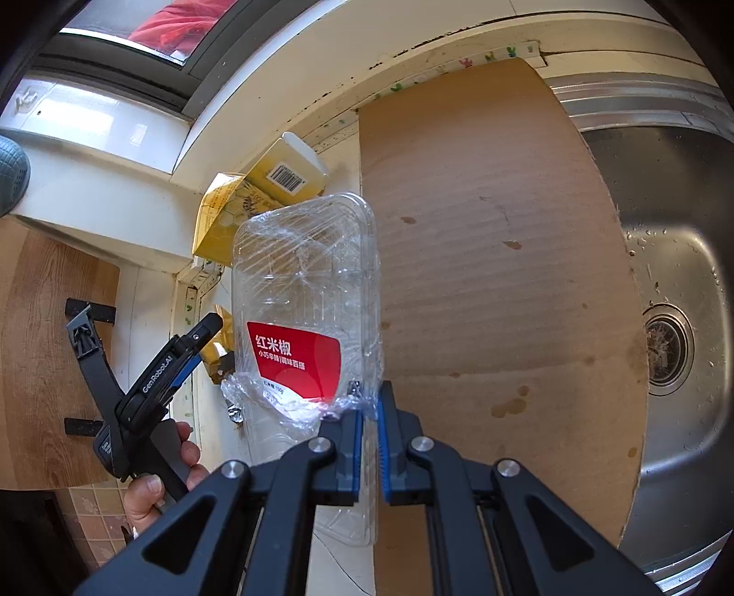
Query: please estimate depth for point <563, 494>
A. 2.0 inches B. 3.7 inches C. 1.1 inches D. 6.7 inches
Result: B
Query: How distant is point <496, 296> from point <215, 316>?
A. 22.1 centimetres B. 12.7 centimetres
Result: A
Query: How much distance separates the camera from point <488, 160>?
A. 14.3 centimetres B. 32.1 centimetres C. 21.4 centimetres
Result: A
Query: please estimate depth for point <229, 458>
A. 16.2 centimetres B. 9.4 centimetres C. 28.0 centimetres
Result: C
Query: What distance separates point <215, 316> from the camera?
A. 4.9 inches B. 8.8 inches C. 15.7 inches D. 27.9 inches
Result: B
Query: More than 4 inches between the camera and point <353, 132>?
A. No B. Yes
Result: B
